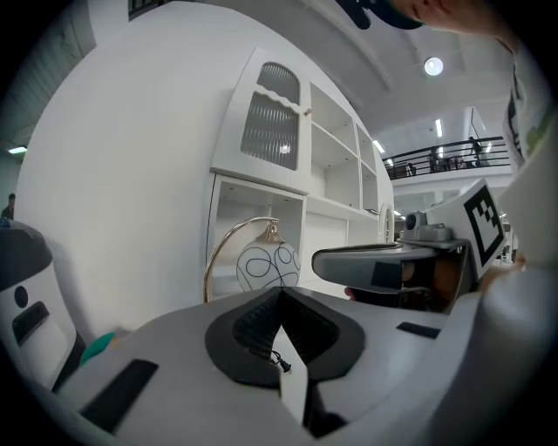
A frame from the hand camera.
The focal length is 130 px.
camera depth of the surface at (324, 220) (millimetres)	840
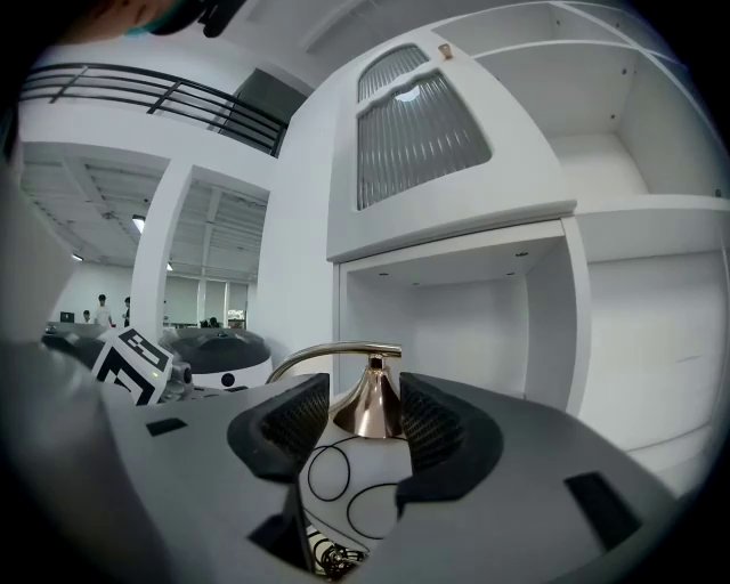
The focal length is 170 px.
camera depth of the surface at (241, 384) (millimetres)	547
